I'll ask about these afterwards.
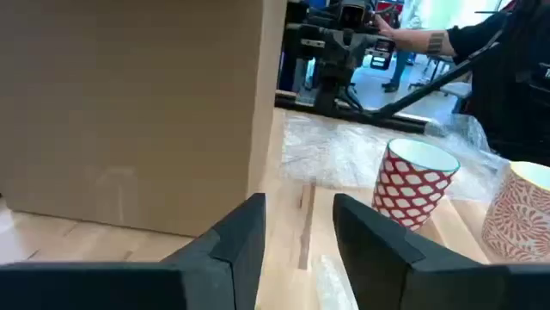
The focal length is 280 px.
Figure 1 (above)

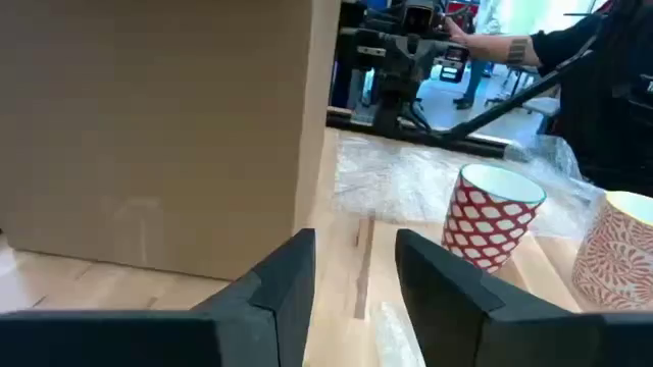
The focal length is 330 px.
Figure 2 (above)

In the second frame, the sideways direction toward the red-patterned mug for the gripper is right.
